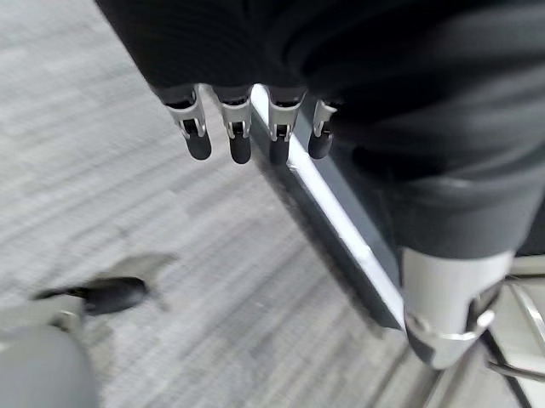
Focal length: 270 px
Depth of the point at (463, 286) from the viewer?
Options: 3 centimetres | 4 centimetres | 9 centimetres | 6 centimetres
6 centimetres

Say whether the point at (237, 376) is located less than 100 centimetres from the camera that shot this.
Options: No | Yes
Yes

If you measured from the camera, would the point at (279, 381) or the point at (28, 296) be closer?
Options: the point at (28, 296) | the point at (279, 381)
the point at (28, 296)

Estimate depth: the point at (38, 237).
Options: 51 centimetres | 92 centimetres
51 centimetres

Based on this photo, what's the distance between the point at (279, 381) and the point at (28, 296)?
Options: 117 centimetres | 55 centimetres
55 centimetres

Give me the range from the camera to the point at (378, 386).
Options: 77 centimetres | 165 centimetres
77 centimetres

The point at (237, 376) and the point at (378, 386): distance?
Options: 43 centimetres | 189 centimetres | 90 centimetres
43 centimetres

Taking depth into account, what's the distance between the point at (463, 286) and the point at (88, 42)?
Options: 49 centimetres | 148 centimetres | 86 centimetres
86 centimetres

